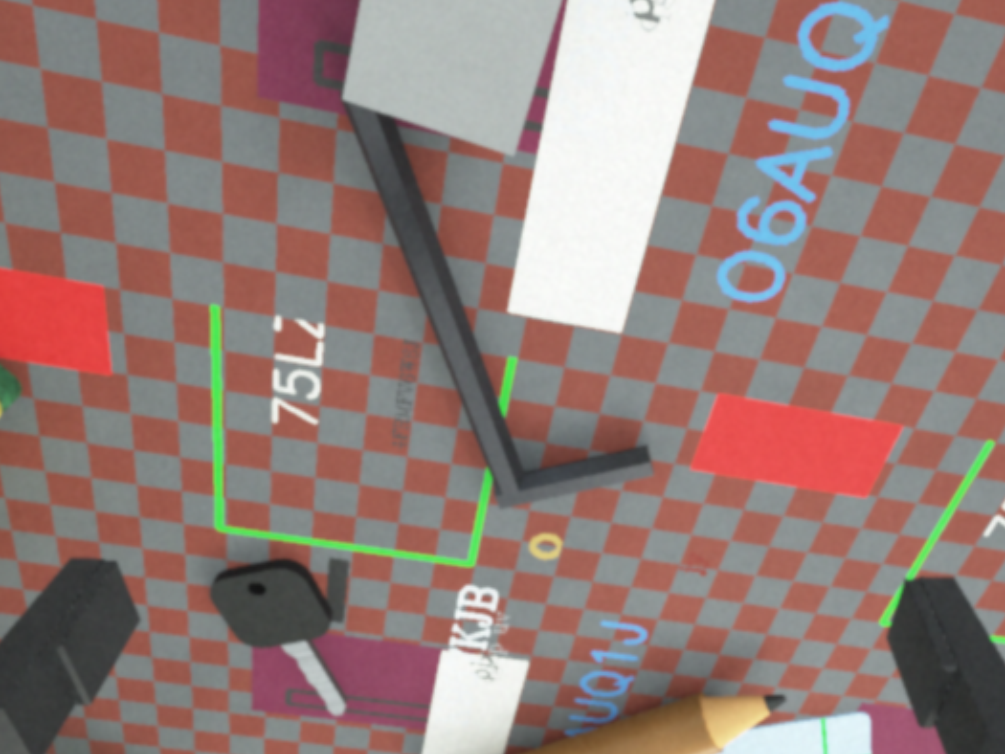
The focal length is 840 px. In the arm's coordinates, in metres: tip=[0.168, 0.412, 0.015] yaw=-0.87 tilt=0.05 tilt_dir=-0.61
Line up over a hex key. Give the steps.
Hex key: pixel (460, 335)
Spot straight below the gripper: (519, 388)
Gap right in the image ≈ -0.010 m
Gap up in the image ≈ 0.015 m
Image right, in the arm's axes = (cos(yaw), sin(yaw)) = (cos(-0.87), sin(-0.87)) = (0.645, -0.764)
Image up, in the arm's axes = (-sin(yaw), cos(yaw)) = (0.764, 0.645)
Move = gap right × image right + gap up × image up = -0.010 × (0.645, -0.764) + 0.015 × (0.764, 0.645) = (0.005, 0.017) m
New position = tip + move = (0.168, 0.412) + (0.005, 0.017) = (0.173, 0.429) m
Distance to move = √(0.005² + 0.017²) = 0.018 m
Already lined up (within 0.02 m)? 0.018 < 0.02, so yes
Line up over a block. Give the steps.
Block: pixel (456, 41)
Spot straight below the gripper: (519, 388)
Gap right in the image ≈ -0.005 m
Gap up in the image ≈ 0.065 m
Image right, in the arm's axes = (cos(yaw), sin(yaw)) = (cos(-0.87), sin(-0.87)) = (0.645, -0.764)
Image up, in the arm's axes = (-sin(yaw), cos(yaw)) = (0.764, 0.645)
Move = gap right × image right + gap up × image up = -0.005 × (0.645, -0.764) + 0.065 × (0.764, 0.645) = (0.046, 0.046) m
New position = tip + move = (0.168, 0.412) + (0.046, 0.046) = (0.214, 0.458) m
Distance to move = √(0.046² + 0.046²) = 0.065 m
Already lined up (within 0.02 m)? 0.065 ≥ 0.02, so no
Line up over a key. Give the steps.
Key: pixel (280, 617)
Spot straight below the gripper: (519, 388)
Gap right in the image ≈ -0.055 m
Gap up in the image ≈ -0.058 m
Image right, in the arm's axes = (cos(yaw), sin(yaw)) = (cos(-0.87), sin(-0.87)) = (0.645, -0.764)
Image up, in the arm's axes = (-sin(yaw), cos(yaw)) = (0.764, 0.645)
Move = gap right × image right + gap up × image up = -0.055 × (0.645, -0.764) + (-0.058) × (0.764, 0.645) = (-0.080, 0.005) m
New position = tip + move = (0.168, 0.412) + (-0.080, 0.005) = (0.088, 0.417) m
Distance to move = √((-0.080)² + 0.005²) = 0.080 m
Already lined up (within 0.02 m)? 0.080 ≥ 0.02, so no
